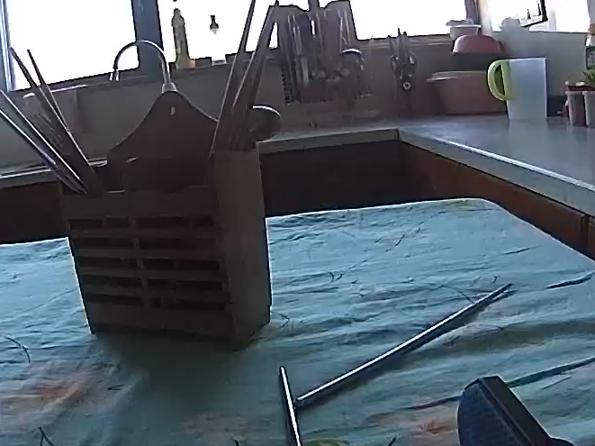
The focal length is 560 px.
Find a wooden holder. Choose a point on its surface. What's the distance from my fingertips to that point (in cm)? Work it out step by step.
Where the fingertips would meet: pixel (228, 369), depth ~ 12.9 cm
Wooden holder: pixel (179, 263), depth ~ 39.1 cm
Forward = object depth - fingertip depth = 39.1 - 12.9 = 26.2 cm
Right of the fingertips ~ -3.2 cm
Down from the fingertips ~ -0.3 cm
Straight-line distance = sqrt(forward**2 + right**2 + down**2) = sqrt(26.2**2 + (-3.2)**2 + (-0.3)**2) = 26.4 cm
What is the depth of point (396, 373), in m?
0.313
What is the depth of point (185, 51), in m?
1.948
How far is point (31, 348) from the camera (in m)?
0.420
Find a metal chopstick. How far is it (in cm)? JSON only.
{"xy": [359, 372], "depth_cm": 32.0}
